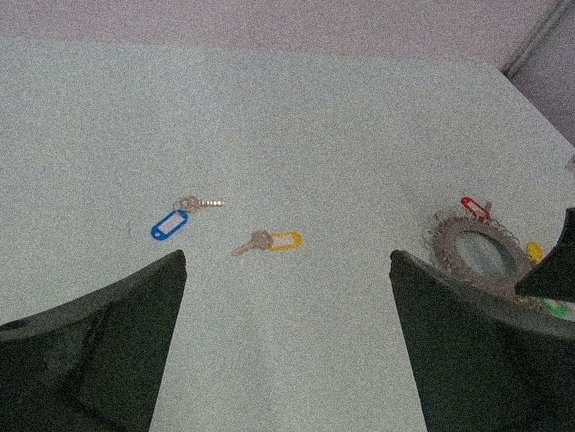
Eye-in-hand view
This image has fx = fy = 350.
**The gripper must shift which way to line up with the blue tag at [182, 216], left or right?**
left

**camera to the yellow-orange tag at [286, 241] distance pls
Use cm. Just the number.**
43.9

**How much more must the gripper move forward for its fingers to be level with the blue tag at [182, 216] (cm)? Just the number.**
19.2

